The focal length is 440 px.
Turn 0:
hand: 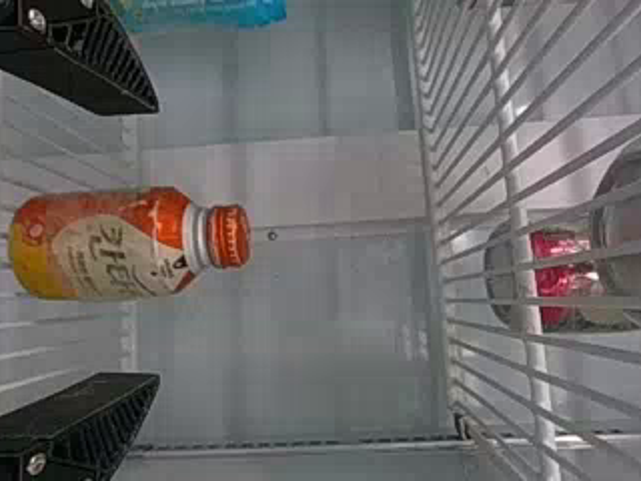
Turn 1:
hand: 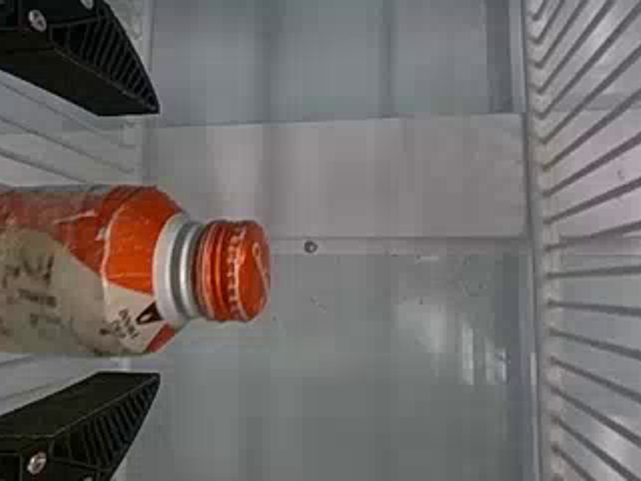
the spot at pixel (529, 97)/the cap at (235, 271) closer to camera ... the cap at (235, 271)
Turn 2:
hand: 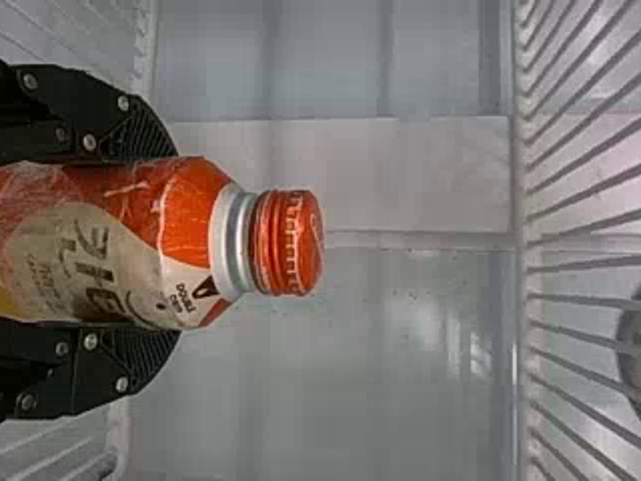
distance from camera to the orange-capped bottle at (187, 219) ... 5.0 in
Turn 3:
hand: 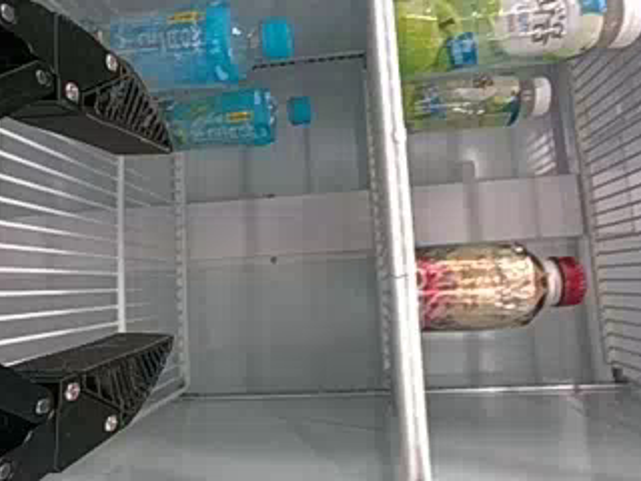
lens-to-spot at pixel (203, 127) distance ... 19.0 in
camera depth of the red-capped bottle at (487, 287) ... 12.1 in
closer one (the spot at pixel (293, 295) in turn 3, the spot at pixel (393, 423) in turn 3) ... the spot at pixel (393, 423) in turn 3
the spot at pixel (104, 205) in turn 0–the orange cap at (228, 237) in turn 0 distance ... 2.8 in
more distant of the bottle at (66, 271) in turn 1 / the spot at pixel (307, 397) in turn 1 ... the spot at pixel (307, 397) in turn 1
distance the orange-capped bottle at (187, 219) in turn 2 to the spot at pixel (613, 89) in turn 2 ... 12.6 in
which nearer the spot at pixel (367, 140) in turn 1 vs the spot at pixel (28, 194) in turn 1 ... the spot at pixel (28, 194) in turn 1
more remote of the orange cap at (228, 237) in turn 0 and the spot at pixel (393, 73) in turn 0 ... the spot at pixel (393, 73) in turn 0
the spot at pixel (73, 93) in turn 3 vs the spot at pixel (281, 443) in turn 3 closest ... the spot at pixel (73, 93) in turn 3
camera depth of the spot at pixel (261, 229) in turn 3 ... 24.7 in
